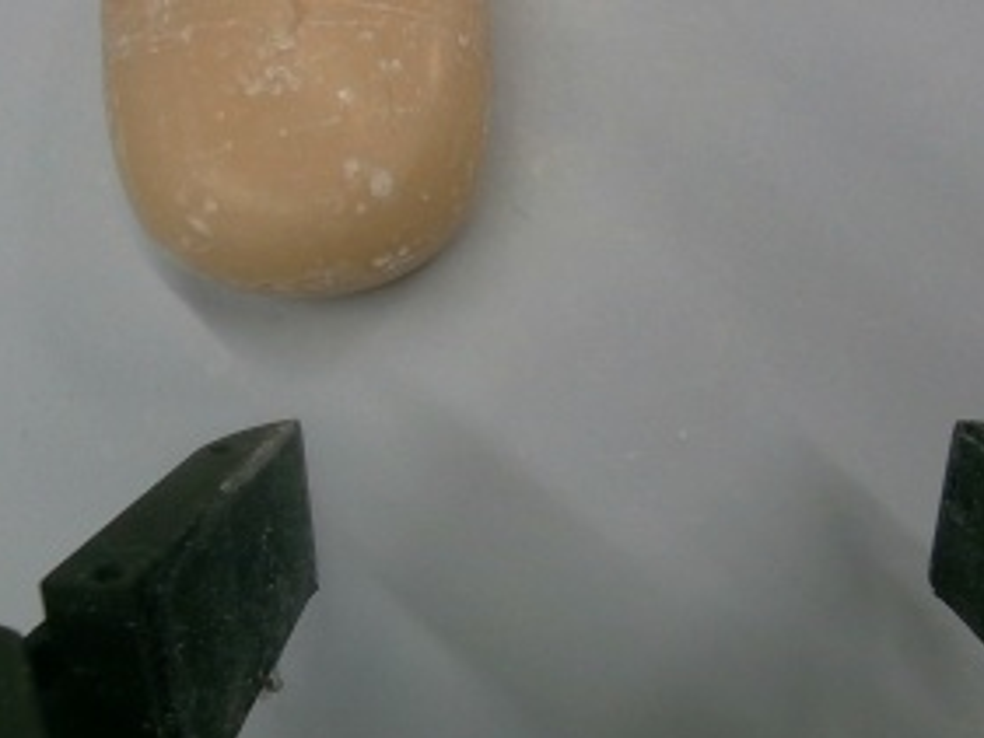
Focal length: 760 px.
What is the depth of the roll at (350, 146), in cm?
10.5
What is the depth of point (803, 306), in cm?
12.2
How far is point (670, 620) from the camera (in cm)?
11.3
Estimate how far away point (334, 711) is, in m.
0.111
